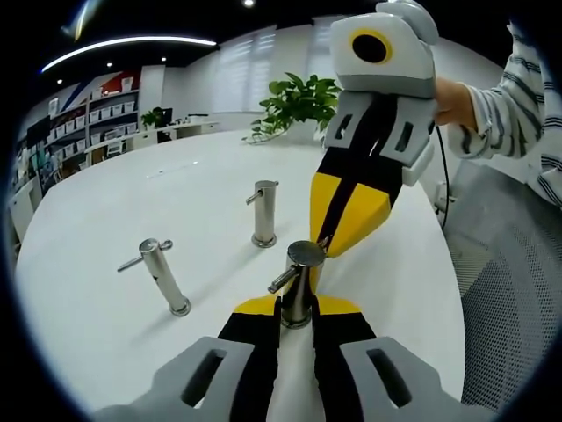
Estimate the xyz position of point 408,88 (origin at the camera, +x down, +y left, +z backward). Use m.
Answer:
(-0.087, -0.079, -0.087)

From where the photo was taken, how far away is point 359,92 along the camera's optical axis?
0.122 metres

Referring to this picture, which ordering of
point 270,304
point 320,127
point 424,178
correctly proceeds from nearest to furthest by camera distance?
point 270,304 < point 320,127 < point 424,178

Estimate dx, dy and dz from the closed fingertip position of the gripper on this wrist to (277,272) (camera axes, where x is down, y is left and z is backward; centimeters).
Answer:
(-0.7, 1.8, -4.6)

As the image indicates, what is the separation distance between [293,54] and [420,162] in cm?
324.1

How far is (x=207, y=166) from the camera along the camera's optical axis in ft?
1.348

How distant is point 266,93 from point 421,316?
11.107ft

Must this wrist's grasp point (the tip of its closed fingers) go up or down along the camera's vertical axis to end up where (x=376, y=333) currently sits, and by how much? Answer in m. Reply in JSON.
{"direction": "down", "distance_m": 0.032}

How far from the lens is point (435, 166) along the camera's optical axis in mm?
1741

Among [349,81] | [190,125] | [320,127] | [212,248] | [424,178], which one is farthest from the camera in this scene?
[190,125]

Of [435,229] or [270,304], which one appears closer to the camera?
[270,304]

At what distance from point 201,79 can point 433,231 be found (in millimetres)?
5118

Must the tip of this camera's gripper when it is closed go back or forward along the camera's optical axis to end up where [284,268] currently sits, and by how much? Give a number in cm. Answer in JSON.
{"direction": "forward", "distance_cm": 5.1}

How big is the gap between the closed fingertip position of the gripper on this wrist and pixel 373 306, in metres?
0.070

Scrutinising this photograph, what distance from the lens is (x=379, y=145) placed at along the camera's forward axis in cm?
10.4

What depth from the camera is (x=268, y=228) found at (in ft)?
0.600

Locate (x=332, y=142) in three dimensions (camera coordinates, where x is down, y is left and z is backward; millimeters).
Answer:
(-50, -27, -122)

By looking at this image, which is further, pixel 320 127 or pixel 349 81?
pixel 320 127

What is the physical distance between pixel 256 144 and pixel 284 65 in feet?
8.630

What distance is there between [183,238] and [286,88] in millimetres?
827

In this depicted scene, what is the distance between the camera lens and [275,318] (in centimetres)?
8.0

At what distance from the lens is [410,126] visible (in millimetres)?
94

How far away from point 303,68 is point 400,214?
2914 millimetres

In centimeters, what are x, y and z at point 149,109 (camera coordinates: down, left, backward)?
(-270.8, 370.2, -312.1)

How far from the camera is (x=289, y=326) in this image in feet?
0.374

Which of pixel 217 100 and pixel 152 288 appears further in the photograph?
pixel 217 100

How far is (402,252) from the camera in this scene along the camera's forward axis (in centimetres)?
20.2
